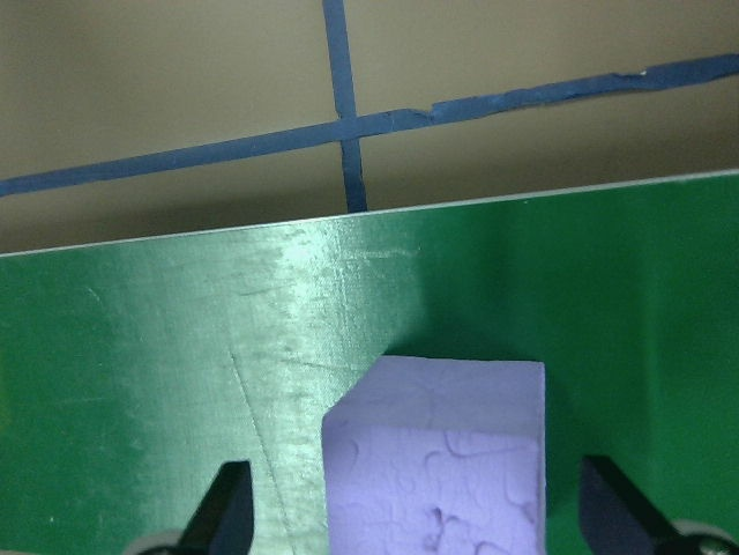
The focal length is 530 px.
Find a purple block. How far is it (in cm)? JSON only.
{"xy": [439, 463], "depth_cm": 13.5}
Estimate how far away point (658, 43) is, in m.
0.214
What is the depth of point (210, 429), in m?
0.222
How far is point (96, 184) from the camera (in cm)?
30.2
